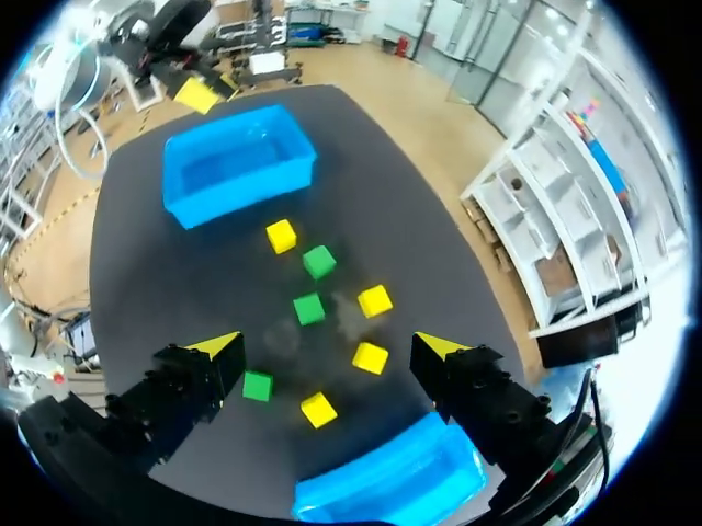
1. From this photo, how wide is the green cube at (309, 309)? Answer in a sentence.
From the image, the width of the green cube at (309, 309) is estimated at 3.2 cm.
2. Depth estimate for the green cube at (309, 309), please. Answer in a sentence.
The green cube at (309, 309) lies at roughly 26.3 cm from the camera.
